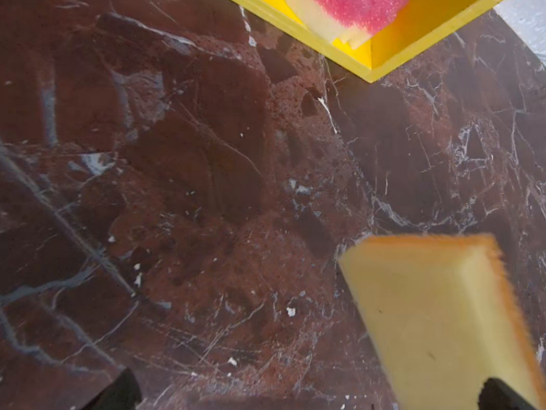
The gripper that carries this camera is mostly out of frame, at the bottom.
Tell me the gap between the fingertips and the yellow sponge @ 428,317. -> 5.8cm
